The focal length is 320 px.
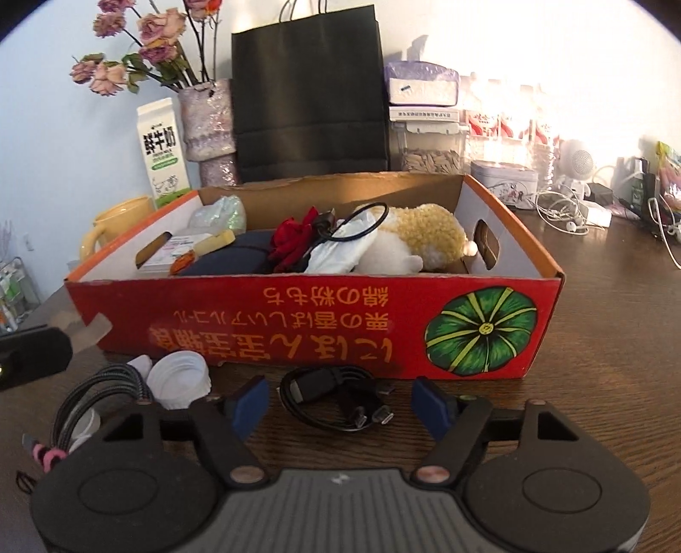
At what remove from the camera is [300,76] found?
39.7 centimetres

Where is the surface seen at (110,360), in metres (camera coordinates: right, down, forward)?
(-0.187, 0.043, 0.204)

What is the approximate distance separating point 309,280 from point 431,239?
132mm

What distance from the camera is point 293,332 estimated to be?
160mm

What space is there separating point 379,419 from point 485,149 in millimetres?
500

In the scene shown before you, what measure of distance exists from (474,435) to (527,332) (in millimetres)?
97

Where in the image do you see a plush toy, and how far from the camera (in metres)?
(425,238), 0.233 metres

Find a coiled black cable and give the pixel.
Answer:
(336, 395)

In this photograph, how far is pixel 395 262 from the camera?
0.193 metres

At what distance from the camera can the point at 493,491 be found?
0.154ft

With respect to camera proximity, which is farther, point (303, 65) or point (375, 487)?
point (303, 65)

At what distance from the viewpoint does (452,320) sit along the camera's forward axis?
0.143m

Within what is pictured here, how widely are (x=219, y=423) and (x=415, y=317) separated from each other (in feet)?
0.328

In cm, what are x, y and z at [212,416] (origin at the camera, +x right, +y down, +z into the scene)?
(-3.5, 3.0, 7.8)

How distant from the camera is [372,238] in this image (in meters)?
0.184

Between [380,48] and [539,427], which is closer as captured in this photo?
[539,427]

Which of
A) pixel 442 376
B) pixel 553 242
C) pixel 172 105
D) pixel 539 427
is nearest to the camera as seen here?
pixel 539 427

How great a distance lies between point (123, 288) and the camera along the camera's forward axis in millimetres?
159

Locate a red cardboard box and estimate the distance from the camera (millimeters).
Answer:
[298,323], 156 millimeters

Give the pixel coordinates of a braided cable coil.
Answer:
(101, 400)

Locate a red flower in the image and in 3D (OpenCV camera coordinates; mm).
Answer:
(293,242), at (-34, -45, 216)

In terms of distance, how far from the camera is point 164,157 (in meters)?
0.449
